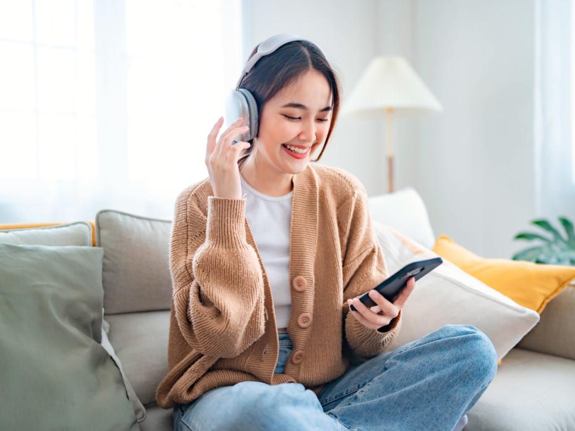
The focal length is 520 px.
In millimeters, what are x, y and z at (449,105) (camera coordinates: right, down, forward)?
(950, -642, 3018)

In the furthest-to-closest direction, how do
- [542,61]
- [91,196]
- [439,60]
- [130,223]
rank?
[439,60], [542,61], [91,196], [130,223]

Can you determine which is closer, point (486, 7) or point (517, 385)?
point (517, 385)

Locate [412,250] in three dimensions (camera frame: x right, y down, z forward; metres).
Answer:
(0.38, 0.11, 1.58)

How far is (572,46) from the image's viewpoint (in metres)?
2.49

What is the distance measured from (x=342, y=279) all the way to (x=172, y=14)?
61.1 inches

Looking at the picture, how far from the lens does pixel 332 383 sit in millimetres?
1219

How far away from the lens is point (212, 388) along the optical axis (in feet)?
3.57

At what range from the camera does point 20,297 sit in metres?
1.02

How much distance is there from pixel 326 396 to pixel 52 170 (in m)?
1.37

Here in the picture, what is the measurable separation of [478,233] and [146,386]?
222cm

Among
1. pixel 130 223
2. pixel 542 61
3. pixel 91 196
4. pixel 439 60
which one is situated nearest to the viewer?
pixel 130 223

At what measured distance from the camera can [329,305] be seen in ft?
4.00

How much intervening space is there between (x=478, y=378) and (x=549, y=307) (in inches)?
24.3

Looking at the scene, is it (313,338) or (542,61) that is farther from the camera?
(542,61)

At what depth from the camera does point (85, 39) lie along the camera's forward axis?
199 centimetres

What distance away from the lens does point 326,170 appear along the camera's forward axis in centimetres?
136

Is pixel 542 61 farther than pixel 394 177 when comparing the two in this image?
No

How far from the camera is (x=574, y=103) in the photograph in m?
2.50

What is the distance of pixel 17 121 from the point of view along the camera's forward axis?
187 cm

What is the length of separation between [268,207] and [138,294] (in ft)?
1.53

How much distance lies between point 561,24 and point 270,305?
2237mm

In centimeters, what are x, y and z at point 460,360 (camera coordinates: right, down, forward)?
(33, 28, 100)
